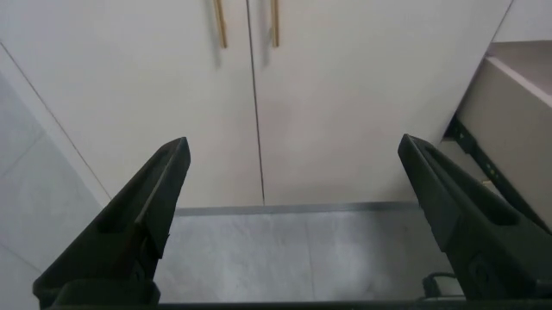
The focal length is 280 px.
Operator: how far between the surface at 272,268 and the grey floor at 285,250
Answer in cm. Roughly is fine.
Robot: 7 cm
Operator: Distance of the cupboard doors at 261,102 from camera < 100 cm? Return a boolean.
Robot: true
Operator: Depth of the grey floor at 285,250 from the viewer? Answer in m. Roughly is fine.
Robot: 0.82 m
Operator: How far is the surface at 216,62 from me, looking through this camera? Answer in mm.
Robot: 481 mm
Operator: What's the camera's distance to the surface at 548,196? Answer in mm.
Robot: 418 mm
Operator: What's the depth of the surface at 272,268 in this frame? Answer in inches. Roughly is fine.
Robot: 31 in
